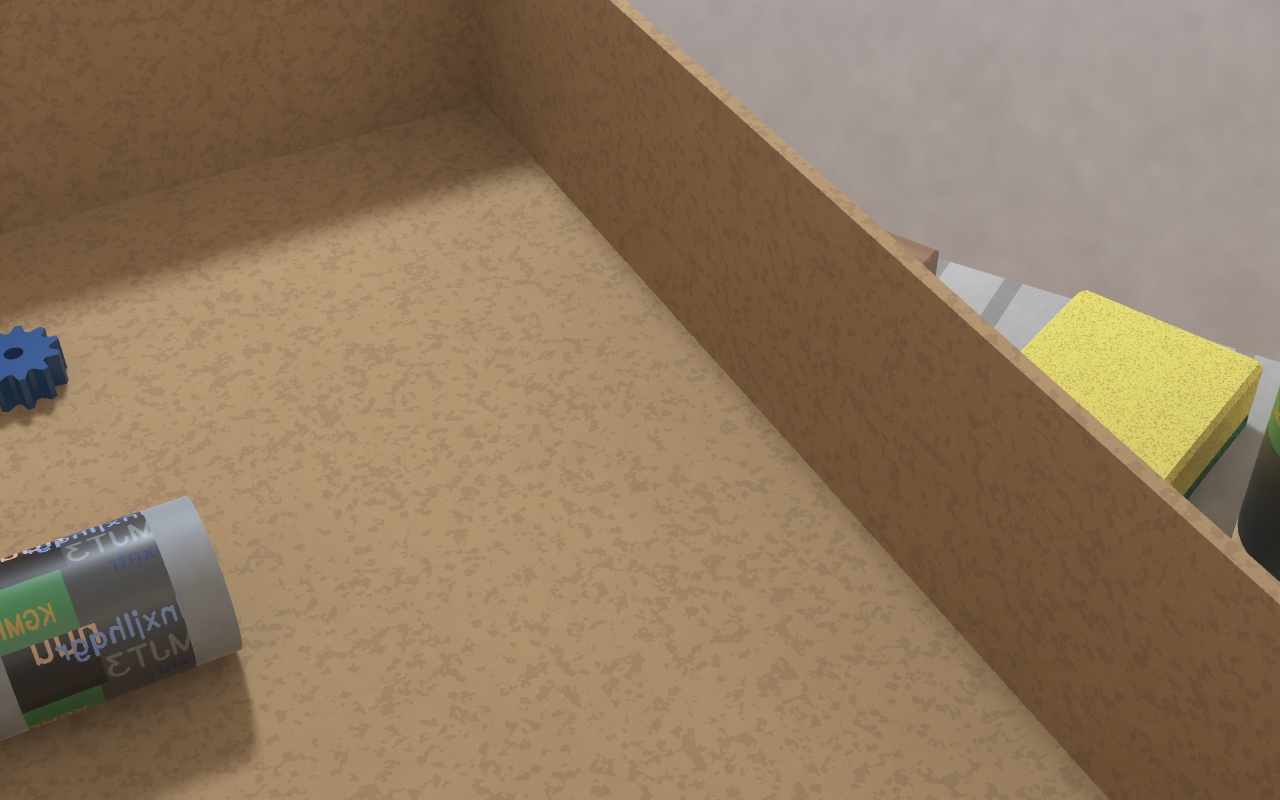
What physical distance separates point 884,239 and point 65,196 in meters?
0.392

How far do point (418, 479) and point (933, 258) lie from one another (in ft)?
0.757

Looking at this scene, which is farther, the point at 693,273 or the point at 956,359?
the point at 693,273

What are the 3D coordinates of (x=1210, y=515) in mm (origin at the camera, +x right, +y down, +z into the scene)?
(203, 41, 596)

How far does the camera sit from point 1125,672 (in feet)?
1.552

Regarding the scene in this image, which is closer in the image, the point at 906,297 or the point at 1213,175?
the point at 906,297

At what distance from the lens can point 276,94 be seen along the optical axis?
2.471ft

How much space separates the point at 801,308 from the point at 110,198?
0.339 meters

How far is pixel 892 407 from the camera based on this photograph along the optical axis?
544 mm

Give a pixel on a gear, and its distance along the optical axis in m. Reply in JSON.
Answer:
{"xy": [29, 367], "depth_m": 0.637}

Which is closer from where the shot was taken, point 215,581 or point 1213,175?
point 215,581

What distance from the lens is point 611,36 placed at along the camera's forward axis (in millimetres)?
649

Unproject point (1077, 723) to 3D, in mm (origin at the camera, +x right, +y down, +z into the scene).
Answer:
(132, 97, 505)

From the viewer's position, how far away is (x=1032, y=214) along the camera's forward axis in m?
1.055

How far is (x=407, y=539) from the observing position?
58.7 centimetres

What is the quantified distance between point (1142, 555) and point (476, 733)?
0.687ft

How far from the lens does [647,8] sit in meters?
1.192

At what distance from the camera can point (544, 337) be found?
67.1cm
